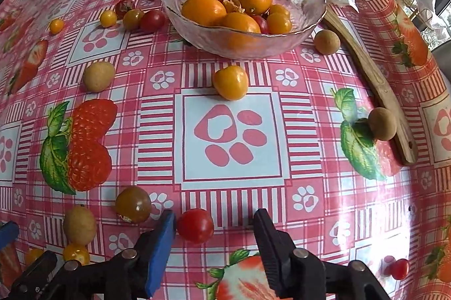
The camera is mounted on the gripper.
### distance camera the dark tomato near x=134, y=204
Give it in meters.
0.110 meters

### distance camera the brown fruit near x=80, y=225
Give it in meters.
0.106 meters

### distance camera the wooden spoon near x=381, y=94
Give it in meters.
0.133 meters

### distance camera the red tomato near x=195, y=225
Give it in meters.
0.111 meters

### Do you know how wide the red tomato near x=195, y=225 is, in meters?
0.022 meters

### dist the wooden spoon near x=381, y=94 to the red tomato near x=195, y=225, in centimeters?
19.5 centimeters

